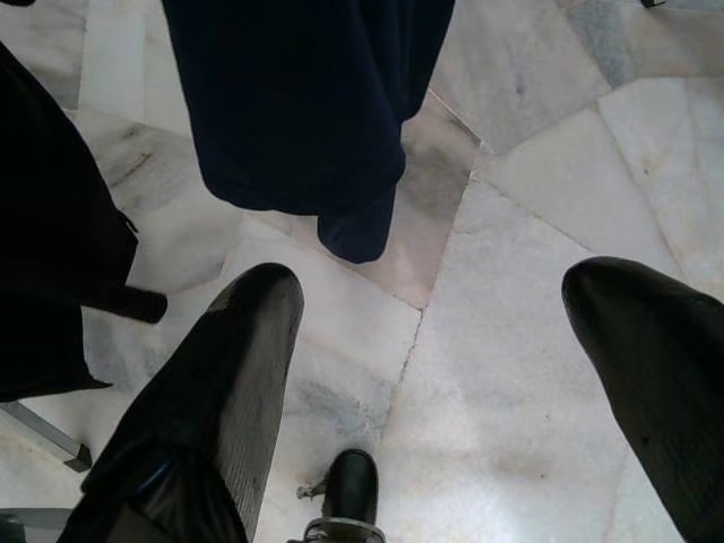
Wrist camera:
Which is at a greater distance from the camera, the floor at 531,226 or the surface at 643,335? Tell me briefly.
The floor at 531,226, it's more distant.

How far is the floor at 531,226 located from the surface at 511,506? Give it in inches. Tell me briefly.
approx 15.5in

Please tell me the depth of the surface at 419,485 as seen from the camera. Give it in inches. Tell me briefly.
That's 24.0in.

Which is further into the scene, the surface at 511,506 or the surface at 117,103? Tell me briefly.
The surface at 117,103 sits farther back.

How far away does the surface at 517,184 sit from the point where this was shot? Give it in inches. Tell me briefly.
Around 27.8in.

Camera distance of the surface at 397,265? Give it in inches. Tell me briefly.
I'd say 26.8in.

